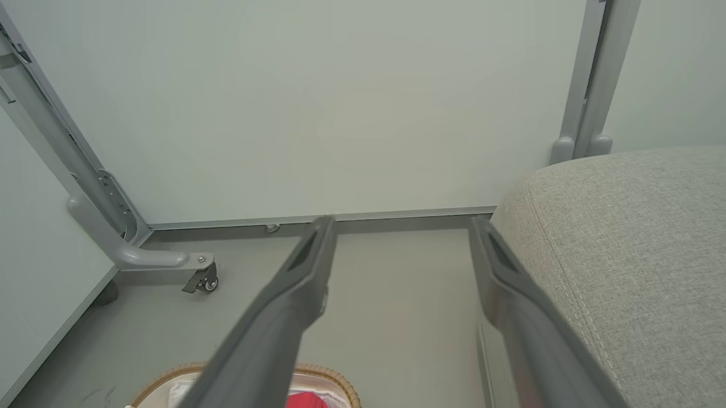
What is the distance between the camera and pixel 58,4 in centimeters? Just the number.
54.5

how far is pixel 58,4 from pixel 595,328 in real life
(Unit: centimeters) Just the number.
84.1

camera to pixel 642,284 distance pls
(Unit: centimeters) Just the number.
21.4

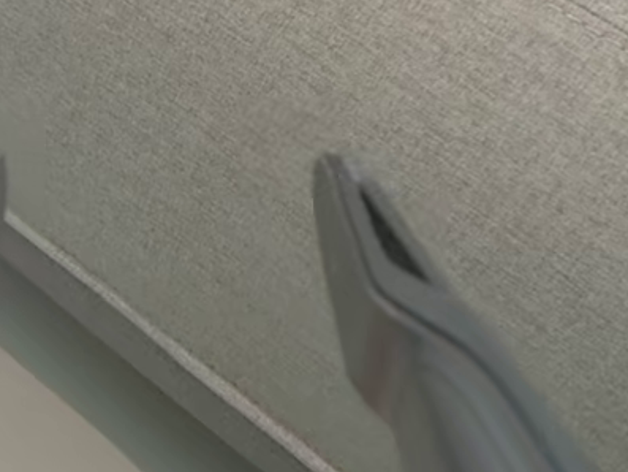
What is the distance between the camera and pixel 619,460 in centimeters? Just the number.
28.6

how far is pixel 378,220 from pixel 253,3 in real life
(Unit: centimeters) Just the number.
17.5

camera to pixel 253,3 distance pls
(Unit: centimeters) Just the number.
25.4

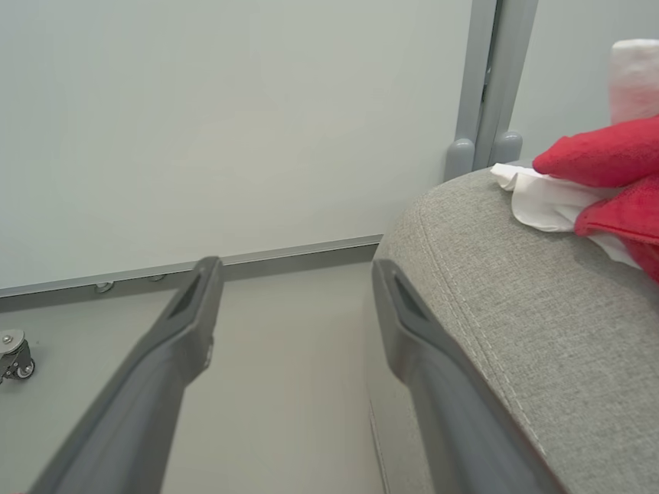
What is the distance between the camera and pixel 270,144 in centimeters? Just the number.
52.4

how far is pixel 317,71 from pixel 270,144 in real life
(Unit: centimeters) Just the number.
11.6

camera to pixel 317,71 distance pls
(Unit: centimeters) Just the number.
47.2

